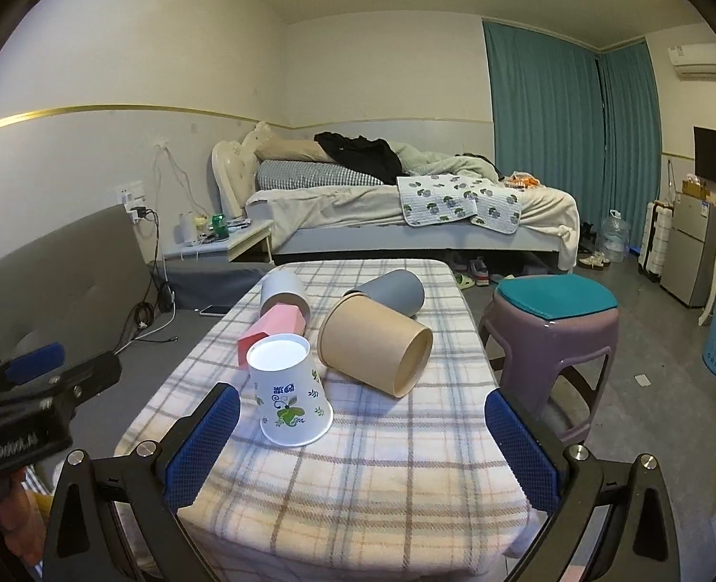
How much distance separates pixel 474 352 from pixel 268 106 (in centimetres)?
263.7

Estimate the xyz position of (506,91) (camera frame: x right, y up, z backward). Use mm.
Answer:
(1537, 2125, -2294)

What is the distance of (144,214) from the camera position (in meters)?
0.916

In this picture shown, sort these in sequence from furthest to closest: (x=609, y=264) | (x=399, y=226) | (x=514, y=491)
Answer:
1. (x=609, y=264)
2. (x=399, y=226)
3. (x=514, y=491)

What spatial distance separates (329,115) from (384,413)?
3030 mm

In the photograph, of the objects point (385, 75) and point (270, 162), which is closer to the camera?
point (270, 162)

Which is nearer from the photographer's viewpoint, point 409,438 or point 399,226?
point 409,438

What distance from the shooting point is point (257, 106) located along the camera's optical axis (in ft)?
6.386

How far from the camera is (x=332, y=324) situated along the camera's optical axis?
285 millimetres

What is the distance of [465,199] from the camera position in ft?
4.658

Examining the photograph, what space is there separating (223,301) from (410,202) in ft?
3.404

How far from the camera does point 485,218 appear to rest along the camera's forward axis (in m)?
1.429

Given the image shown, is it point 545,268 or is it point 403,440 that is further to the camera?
point 545,268

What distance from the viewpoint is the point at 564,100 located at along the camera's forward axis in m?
2.183

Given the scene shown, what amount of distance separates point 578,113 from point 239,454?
3.941 meters

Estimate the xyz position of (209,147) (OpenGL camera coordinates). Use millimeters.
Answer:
(-872, 851, -1431)

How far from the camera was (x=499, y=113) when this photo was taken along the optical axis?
2.411 meters

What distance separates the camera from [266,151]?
5.890ft

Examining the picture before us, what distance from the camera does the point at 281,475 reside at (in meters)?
0.201

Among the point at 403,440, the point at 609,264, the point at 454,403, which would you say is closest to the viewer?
the point at 403,440

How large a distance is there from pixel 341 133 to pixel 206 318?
2462 mm

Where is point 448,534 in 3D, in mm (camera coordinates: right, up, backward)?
(61, -165, -144)

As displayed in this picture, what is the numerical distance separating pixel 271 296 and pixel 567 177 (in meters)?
3.534
